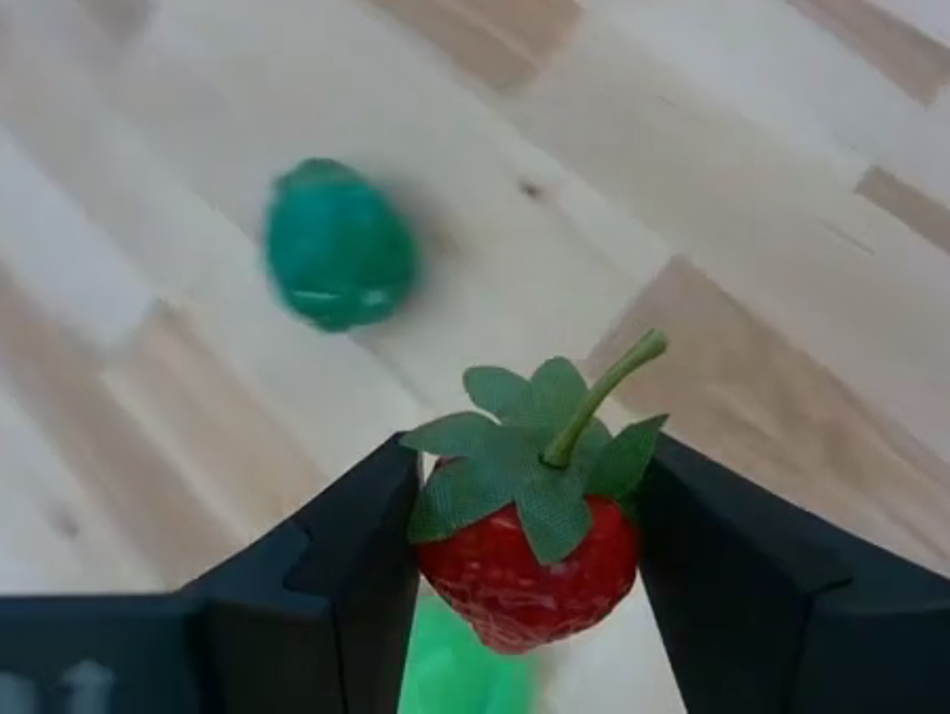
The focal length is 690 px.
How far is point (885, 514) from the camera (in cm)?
18.8
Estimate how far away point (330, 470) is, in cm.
24.5
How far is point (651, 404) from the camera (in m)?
0.21
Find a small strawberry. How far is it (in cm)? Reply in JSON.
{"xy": [524, 535], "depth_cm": 8.7}
